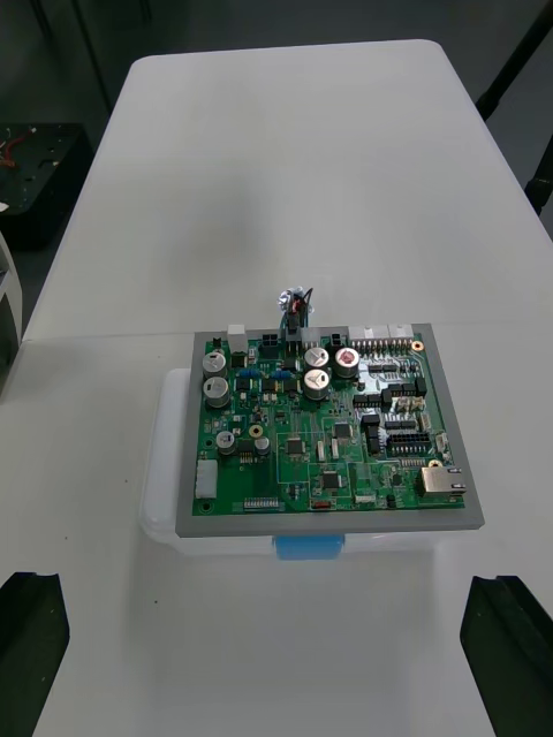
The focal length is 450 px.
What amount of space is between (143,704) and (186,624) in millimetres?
60

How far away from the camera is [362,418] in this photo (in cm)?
31.7

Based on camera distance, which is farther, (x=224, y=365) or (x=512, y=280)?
(x=512, y=280)

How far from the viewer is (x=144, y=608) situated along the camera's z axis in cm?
38.1

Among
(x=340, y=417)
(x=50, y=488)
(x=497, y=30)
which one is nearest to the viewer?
(x=340, y=417)

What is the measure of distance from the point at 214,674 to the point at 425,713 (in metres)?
0.161

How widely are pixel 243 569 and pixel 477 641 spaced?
33.2 cm

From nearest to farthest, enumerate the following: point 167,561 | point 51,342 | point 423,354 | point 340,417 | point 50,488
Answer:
point 340,417 < point 423,354 < point 167,561 < point 50,488 < point 51,342

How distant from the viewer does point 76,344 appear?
0.552 meters

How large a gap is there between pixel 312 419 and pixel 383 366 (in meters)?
0.070

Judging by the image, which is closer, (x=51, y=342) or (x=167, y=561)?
(x=167, y=561)

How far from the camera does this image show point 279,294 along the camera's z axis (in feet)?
1.933

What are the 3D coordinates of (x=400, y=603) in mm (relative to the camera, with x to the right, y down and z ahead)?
(109, 196, 376)

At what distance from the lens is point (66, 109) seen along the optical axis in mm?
2531

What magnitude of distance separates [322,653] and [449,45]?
353.6 centimetres

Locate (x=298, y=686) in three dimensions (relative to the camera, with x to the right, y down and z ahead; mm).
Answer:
(22, 244, 345)

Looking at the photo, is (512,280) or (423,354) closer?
(423,354)

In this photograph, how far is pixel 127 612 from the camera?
0.379 metres

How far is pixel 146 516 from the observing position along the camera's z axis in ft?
1.086

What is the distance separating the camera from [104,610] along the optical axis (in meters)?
0.376

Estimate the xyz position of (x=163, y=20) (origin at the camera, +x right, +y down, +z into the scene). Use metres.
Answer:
(-0.790, -2.584, 3.304)

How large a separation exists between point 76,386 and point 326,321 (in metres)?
0.303

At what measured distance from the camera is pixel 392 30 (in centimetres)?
301.5
